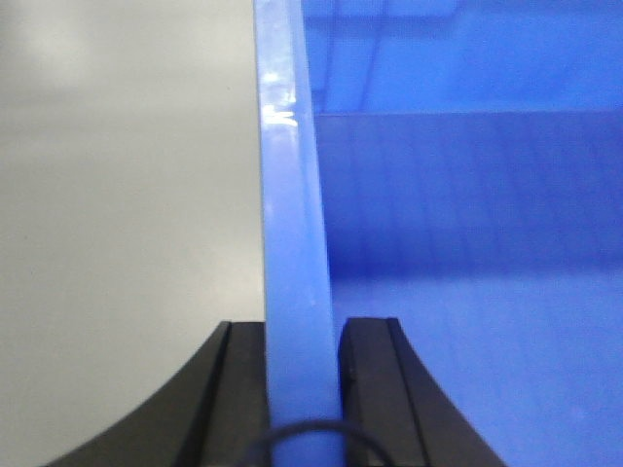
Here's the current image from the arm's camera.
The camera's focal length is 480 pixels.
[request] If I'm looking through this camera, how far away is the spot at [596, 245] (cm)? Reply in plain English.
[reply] The camera sees the spot at [596, 245] at a depth of 31.1 centimetres.
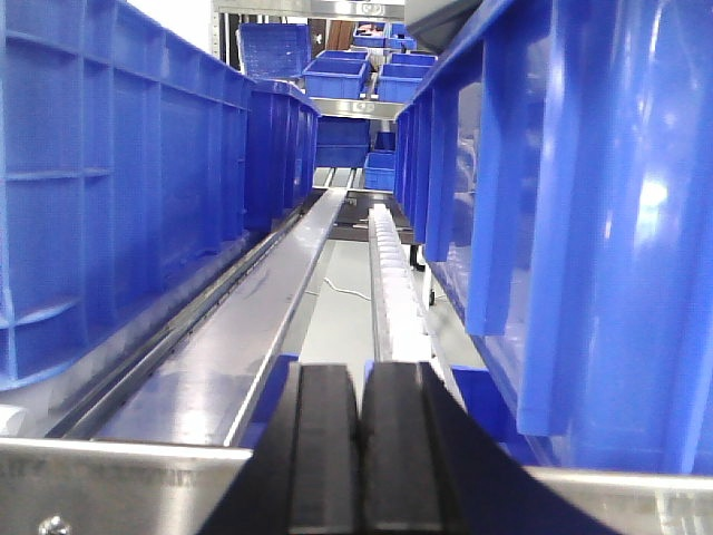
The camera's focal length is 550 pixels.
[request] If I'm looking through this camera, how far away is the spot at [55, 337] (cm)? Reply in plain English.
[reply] The camera sees the spot at [55, 337] at a depth of 22.7 centimetres.
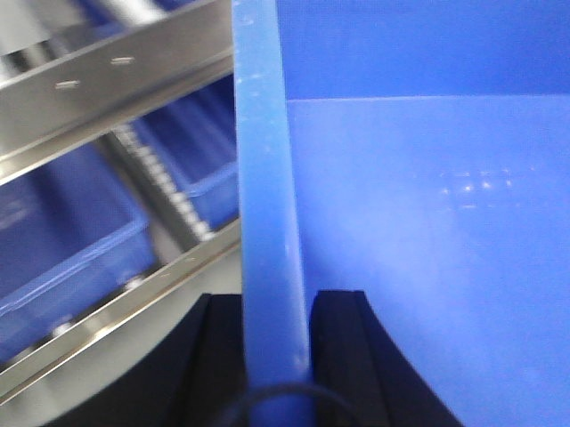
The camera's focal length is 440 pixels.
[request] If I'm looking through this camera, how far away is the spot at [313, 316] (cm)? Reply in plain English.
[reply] The camera sees the spot at [313, 316] at a depth of 10.3 centimetres.
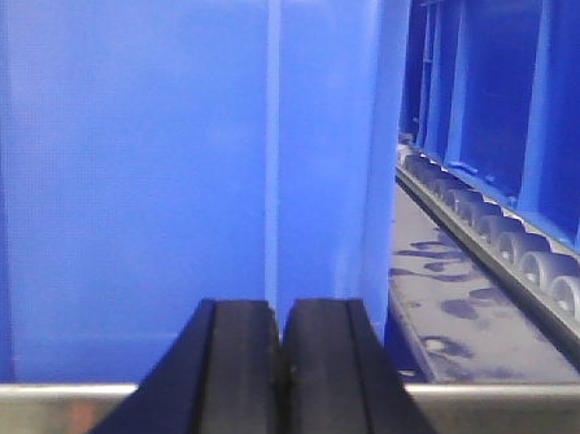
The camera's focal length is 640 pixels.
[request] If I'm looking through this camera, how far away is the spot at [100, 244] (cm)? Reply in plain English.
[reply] The camera sees the spot at [100, 244] at a depth of 19.1 centimetres.
